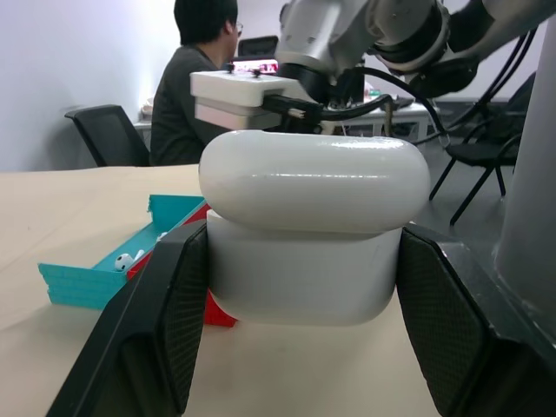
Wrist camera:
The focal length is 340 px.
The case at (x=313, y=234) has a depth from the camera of 8 centimeters.
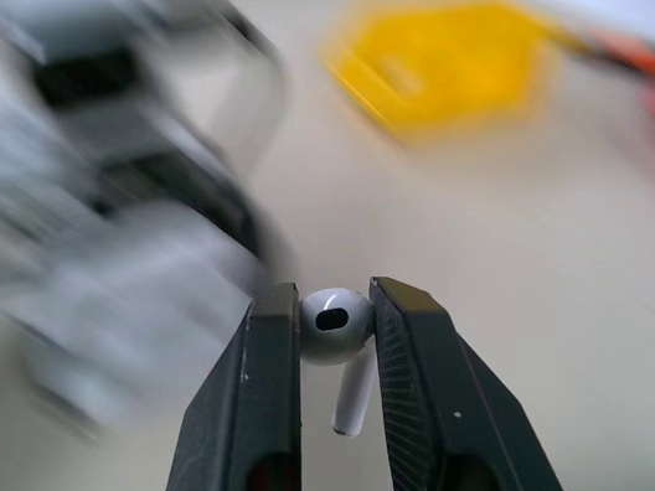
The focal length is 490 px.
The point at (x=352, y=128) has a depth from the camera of 44 centimeters.
